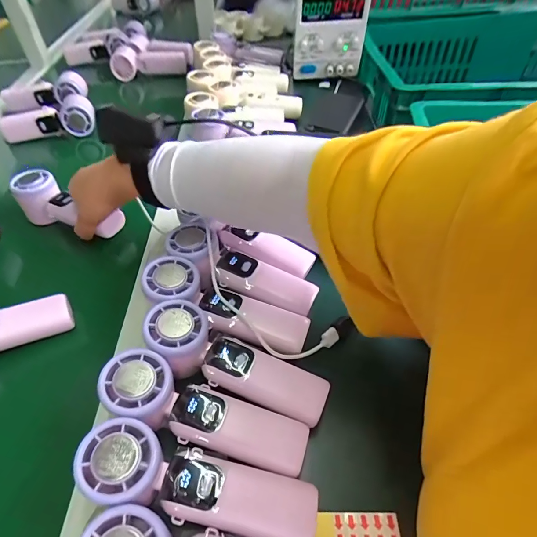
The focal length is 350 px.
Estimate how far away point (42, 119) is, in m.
0.621
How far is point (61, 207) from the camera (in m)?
0.446
